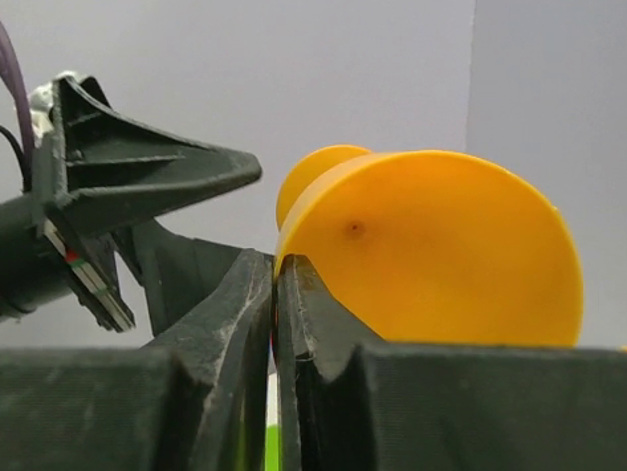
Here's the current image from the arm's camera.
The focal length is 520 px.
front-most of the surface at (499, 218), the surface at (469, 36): the surface at (499, 218)
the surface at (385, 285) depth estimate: 174 millimetres
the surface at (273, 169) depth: 706 millimetres
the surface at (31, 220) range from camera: 233 millimetres
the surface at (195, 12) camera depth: 579 millimetres
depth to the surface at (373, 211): 163 millimetres
